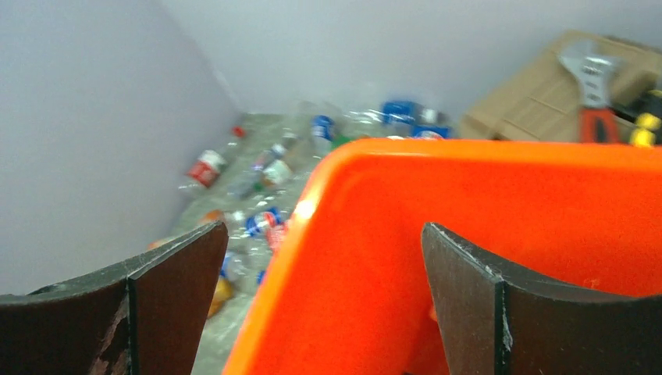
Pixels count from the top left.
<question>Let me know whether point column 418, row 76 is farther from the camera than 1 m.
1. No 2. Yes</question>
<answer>1.</answer>
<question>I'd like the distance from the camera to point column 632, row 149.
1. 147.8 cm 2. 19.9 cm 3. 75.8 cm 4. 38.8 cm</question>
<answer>2.</answer>
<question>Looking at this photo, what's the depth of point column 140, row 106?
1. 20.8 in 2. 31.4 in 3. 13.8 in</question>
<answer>2.</answer>
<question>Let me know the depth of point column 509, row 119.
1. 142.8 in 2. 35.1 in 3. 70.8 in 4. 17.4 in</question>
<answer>4.</answer>
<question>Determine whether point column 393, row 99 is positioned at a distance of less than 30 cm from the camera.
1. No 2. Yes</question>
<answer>1.</answer>
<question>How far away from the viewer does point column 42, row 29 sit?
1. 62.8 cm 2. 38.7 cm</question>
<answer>1.</answer>
